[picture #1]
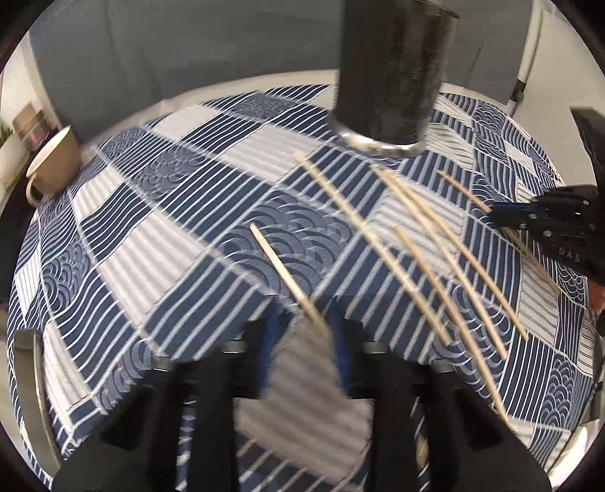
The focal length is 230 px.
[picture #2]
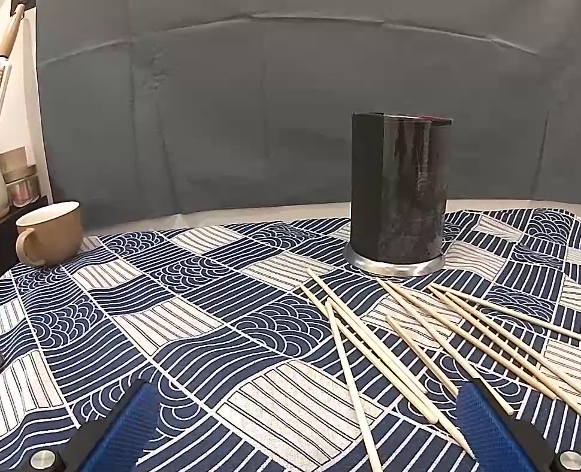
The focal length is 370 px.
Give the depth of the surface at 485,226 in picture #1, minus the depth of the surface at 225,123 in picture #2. -39.3 cm.
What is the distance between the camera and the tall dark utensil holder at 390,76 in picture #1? ~14.4 cm.
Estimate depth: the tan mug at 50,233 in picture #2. ~40.7 cm.
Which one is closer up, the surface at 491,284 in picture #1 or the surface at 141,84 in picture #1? The surface at 491,284 in picture #1.
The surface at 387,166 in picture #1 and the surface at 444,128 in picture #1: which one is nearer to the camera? The surface at 387,166 in picture #1.
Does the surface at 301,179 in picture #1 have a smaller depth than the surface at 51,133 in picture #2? Yes.
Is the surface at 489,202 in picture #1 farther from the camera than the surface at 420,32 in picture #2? No.
